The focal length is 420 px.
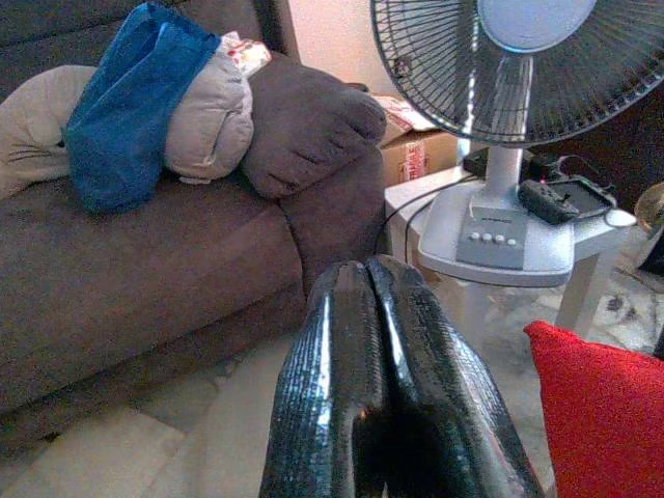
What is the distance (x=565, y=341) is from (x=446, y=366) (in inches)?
14.18

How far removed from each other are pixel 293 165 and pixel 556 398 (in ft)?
1.680

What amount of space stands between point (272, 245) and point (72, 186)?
0.426 meters

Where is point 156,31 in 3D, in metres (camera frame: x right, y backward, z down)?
(-0.307, -0.706, -0.372)

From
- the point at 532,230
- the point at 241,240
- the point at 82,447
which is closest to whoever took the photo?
the point at 532,230

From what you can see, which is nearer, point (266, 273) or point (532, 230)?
point (532, 230)

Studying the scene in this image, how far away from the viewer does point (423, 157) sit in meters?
0.928

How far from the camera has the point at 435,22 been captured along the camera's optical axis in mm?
469

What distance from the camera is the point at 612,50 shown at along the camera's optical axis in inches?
16.95

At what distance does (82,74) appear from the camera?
0.844 meters

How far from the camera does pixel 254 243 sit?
755 millimetres

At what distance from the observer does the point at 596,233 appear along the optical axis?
0.688m

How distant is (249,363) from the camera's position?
0.981 metres

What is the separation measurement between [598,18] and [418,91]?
0.191 m

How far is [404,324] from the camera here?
6.7cm

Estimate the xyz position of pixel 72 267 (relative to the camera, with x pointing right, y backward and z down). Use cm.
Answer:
(-43.3, -68.2, 2.8)

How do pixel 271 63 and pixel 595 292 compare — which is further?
pixel 271 63

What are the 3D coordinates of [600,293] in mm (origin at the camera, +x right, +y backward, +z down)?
(503, -796, 82)

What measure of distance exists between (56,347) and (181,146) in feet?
1.279

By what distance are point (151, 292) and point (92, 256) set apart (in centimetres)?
11.1

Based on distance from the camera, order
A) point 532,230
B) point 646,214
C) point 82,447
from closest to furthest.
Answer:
point 532,230, point 82,447, point 646,214

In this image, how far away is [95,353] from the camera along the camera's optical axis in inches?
28.30

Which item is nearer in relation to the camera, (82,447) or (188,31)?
(188,31)
